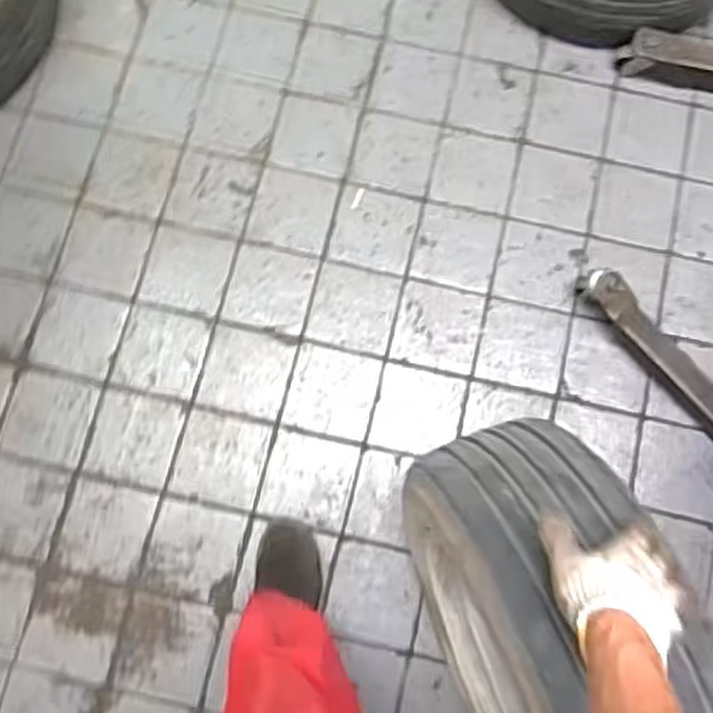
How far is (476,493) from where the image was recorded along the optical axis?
0.931 metres

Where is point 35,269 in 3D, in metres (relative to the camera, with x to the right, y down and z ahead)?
(-0.579, -0.162, 1.529)

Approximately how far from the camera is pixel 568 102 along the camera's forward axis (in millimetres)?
1562

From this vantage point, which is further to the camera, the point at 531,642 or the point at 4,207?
the point at 4,207

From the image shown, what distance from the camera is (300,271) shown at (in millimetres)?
1524

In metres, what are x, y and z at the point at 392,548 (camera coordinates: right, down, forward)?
(0.063, 0.318, 1.421)

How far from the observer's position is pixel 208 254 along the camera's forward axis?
153.4 centimetres

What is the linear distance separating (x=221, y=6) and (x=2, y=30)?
40.5 centimetres

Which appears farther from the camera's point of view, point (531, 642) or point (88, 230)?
point (88, 230)

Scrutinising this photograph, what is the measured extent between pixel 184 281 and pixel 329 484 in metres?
0.451

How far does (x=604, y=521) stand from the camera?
839 millimetres

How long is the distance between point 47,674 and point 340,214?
0.917m

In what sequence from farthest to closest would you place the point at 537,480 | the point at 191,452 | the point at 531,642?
the point at 191,452, the point at 537,480, the point at 531,642

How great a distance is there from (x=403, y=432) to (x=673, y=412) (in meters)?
0.474

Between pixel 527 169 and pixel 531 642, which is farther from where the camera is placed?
pixel 527 169

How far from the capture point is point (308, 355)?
1495 millimetres

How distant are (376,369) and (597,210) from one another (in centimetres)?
50.8

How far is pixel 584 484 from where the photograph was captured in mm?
885

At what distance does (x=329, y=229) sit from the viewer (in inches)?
60.53

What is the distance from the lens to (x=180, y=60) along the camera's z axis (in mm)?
1595

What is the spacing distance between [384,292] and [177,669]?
0.717 metres

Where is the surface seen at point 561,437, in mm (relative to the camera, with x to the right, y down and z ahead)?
(240, 92, 962)

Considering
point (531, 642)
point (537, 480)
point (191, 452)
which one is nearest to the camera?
point (531, 642)
